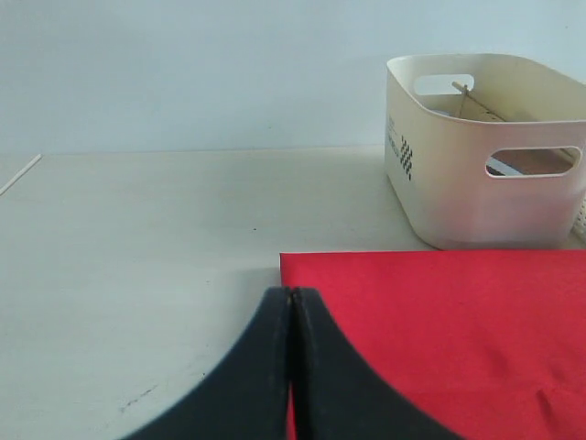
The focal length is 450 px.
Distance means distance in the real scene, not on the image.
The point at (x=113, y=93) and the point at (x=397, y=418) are 0.679 m apart.
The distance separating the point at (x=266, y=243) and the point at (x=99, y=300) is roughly 0.170 m.
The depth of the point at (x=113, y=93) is 0.658 m.
